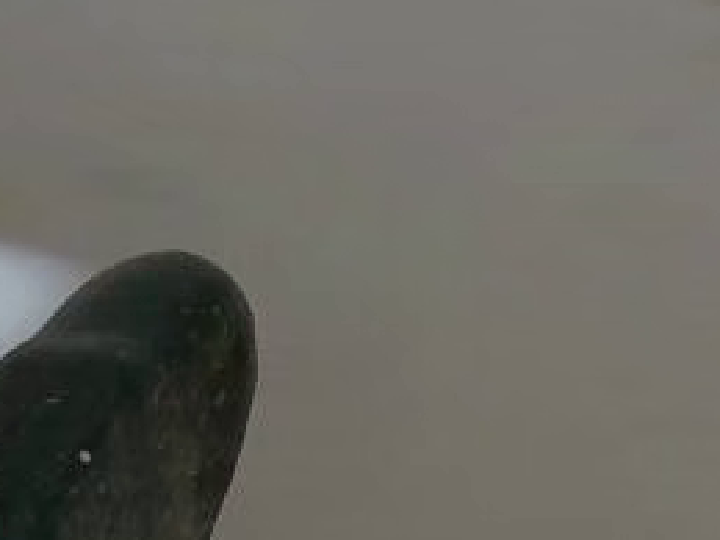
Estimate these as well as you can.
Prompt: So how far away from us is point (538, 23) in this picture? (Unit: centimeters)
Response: Estimated at 41.9 centimeters.

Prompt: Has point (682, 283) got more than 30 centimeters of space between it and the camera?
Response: Yes

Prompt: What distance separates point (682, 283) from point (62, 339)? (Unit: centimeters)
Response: About 39.5 centimeters, straight-line.

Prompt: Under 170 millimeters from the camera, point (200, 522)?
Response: Yes

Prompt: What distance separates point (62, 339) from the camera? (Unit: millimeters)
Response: Close to 83 millimeters.

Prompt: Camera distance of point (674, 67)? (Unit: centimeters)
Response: Somewhere near 41.0 centimeters.

